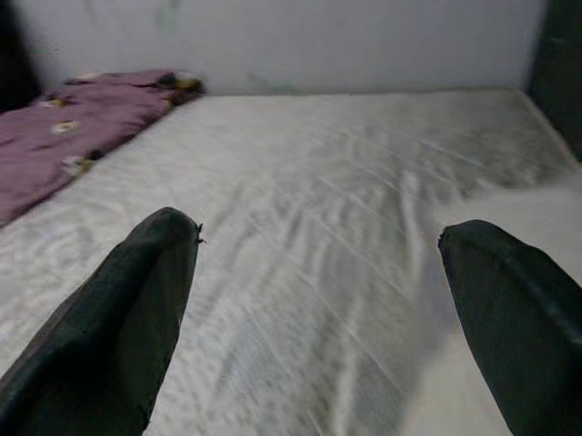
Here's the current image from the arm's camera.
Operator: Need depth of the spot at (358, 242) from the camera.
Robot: Relative to the camera, the spot at (358, 242) sits at a depth of 597 mm.
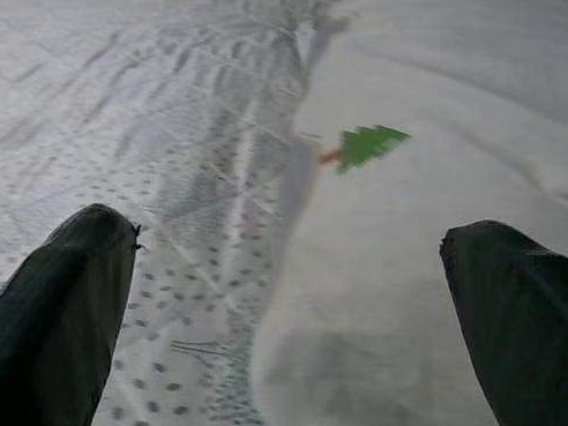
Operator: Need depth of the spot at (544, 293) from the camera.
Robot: Relative to the camera, the spot at (544, 293) sits at a depth of 74 mm.
